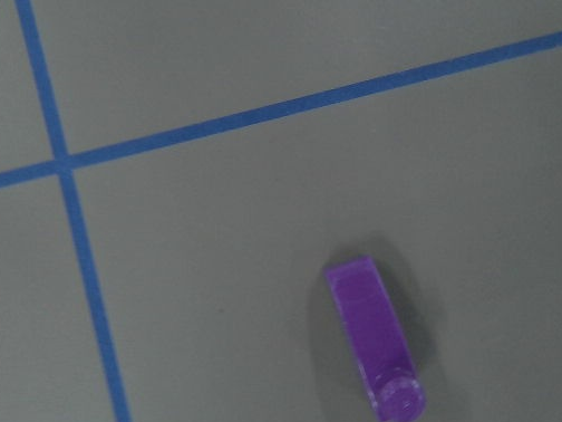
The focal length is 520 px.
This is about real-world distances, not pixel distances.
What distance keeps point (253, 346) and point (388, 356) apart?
0.090 metres

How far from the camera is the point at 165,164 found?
34.4 centimetres

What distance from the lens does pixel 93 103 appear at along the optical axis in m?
0.343

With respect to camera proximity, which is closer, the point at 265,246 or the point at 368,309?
the point at 368,309

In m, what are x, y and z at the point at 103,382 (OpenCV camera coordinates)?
(-0.118, 0.113, 0.339)

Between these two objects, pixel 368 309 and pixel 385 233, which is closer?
pixel 368 309

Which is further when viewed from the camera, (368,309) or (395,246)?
(395,246)

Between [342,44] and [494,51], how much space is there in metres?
0.104

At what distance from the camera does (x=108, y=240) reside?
34.1 centimetres

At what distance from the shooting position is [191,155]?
0.345m

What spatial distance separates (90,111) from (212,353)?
18.0 centimetres

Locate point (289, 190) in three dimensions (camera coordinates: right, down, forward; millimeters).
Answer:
(6, -14, 348)

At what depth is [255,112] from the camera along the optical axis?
34.8 cm

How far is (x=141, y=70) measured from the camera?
0.345 meters

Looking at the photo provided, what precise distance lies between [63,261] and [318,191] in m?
0.176

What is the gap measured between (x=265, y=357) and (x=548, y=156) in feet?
0.771

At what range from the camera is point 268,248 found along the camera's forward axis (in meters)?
0.347

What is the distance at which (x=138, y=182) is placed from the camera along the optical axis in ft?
1.126

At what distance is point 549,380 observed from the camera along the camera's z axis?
0.354 m

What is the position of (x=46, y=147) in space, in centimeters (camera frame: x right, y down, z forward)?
(-15.5, -4.2, 34.0)

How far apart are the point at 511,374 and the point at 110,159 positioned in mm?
305
